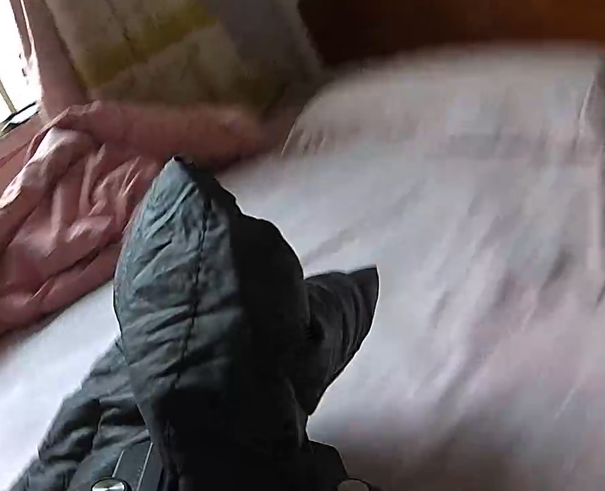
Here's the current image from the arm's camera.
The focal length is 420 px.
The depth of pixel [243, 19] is 127.4 centimetres.
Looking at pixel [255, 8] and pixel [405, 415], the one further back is pixel [255, 8].
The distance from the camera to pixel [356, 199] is 52.5 centimetres.
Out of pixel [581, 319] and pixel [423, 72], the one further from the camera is pixel [423, 72].
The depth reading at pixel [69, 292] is 56.6 centimetres.
